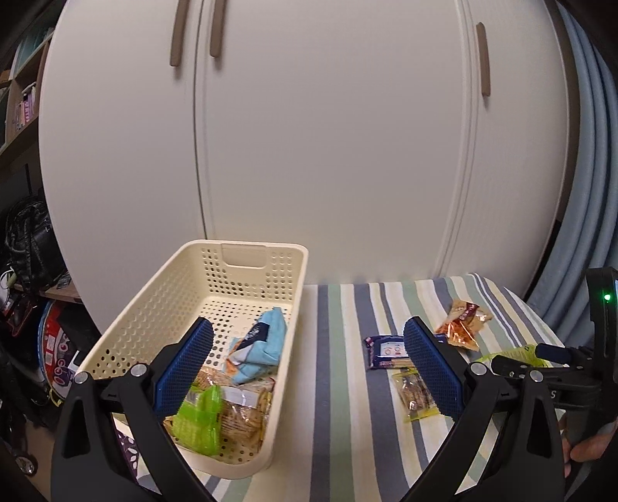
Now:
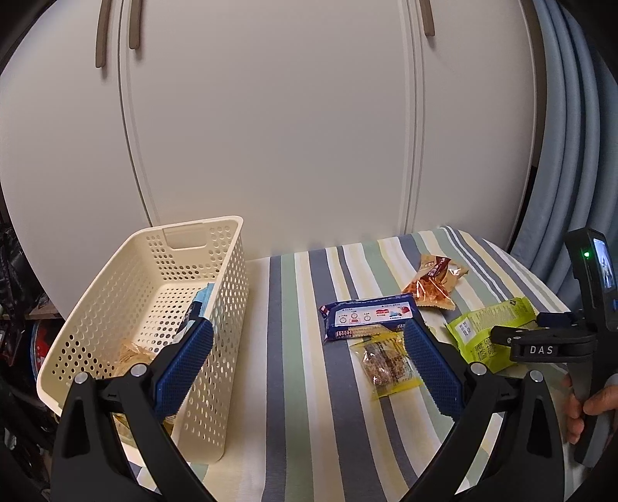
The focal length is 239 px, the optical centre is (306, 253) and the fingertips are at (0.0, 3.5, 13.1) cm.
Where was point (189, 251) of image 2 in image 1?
[245, 270]
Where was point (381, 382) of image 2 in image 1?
[415, 407]
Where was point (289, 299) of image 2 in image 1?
[335, 327]
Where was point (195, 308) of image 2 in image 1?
[260, 328]
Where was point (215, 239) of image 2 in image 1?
[275, 263]
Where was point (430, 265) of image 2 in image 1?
[460, 310]
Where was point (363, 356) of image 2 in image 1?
[402, 384]
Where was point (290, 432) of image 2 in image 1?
[334, 447]
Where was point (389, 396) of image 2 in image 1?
[419, 419]
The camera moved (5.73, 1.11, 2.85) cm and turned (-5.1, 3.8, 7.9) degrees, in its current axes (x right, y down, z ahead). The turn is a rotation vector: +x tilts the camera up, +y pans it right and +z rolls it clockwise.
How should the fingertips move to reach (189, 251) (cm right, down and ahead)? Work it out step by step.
Same point in image 1: (245, 270)
Lens distortion: too large to triangulate
Estimated depth ≈ 31.9 cm
Right of the camera ≈ -17.0 cm
Down from the camera ≈ -0.2 cm
From the fingertips = (right, down, depth) - fingertips = (-17.0, -0.2, 31.9) - (0.0, 3.5, 13.1) = (-17.0, -3.7, 18.8) cm
Between the fingers? no
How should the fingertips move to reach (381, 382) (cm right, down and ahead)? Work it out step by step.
Same point in image 1: (415, 407)
Lens distortion: too large to triangulate
Estimated depth ≈ 19.9 cm
Right of the camera ≈ 7.2 cm
Down from the camera ≈ 12.5 cm
From the fingertips = (right, down, depth) - fingertips = (7.2, 12.5, 19.9) - (0.0, 3.5, 13.1) = (7.2, 9.0, 6.8) cm
Between the fingers? no
